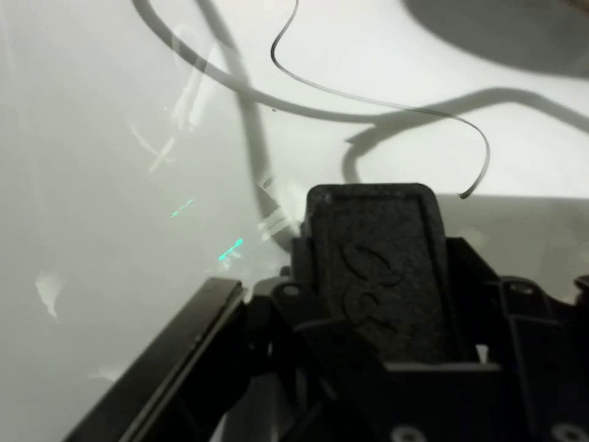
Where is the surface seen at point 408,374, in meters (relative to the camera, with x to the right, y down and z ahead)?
(0.024, 0.032, 0.093)

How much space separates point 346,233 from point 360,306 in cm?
2.7

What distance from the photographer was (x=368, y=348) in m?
0.093

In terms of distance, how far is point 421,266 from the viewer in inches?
5.91

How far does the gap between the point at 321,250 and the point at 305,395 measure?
0.057 m

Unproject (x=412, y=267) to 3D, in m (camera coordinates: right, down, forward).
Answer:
(0.040, 0.016, 0.150)

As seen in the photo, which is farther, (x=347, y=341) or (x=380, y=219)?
(x=380, y=219)

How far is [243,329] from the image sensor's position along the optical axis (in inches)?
4.54

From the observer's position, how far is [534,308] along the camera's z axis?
4.57 inches

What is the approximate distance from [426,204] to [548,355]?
0.263ft

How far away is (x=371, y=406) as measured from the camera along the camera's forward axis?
0.074m

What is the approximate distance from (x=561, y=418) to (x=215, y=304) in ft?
0.250

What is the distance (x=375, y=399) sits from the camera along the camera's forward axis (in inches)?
2.98

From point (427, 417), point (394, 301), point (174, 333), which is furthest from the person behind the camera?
point (394, 301)

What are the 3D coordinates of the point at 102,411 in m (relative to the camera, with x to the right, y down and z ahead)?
(-0.034, 0.034, 0.081)

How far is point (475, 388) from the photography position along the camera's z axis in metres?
0.090

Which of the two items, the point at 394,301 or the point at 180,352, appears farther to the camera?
the point at 394,301

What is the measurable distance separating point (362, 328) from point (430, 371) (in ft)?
0.145

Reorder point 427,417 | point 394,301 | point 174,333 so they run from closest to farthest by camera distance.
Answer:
point 427,417 → point 174,333 → point 394,301

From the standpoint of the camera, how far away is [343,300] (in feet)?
0.467

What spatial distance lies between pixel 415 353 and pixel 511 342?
4.1cm

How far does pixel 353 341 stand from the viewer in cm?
9.4
